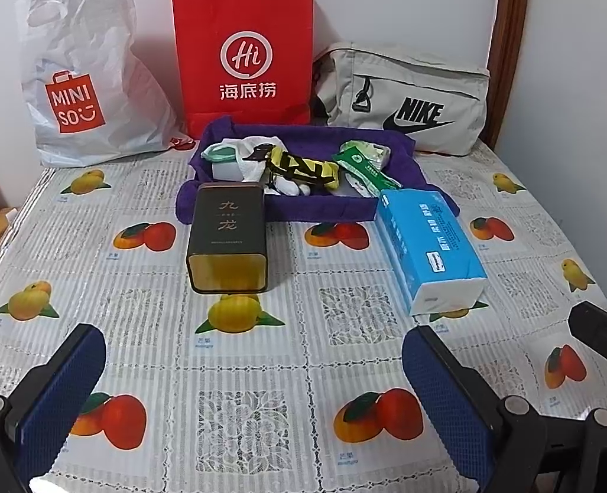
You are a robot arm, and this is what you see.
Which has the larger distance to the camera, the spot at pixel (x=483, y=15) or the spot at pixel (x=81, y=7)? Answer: spot at pixel (x=483, y=15)
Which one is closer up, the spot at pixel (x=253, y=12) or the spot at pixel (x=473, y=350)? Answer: spot at pixel (x=473, y=350)
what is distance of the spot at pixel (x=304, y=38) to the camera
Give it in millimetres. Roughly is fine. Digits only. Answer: 529
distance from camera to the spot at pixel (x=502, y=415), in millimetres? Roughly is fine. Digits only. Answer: 70
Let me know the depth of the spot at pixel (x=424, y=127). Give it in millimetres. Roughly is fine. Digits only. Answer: 618
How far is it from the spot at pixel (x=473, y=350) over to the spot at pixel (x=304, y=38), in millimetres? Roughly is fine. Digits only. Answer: 517
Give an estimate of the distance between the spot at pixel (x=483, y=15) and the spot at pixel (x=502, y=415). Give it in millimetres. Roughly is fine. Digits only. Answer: 905
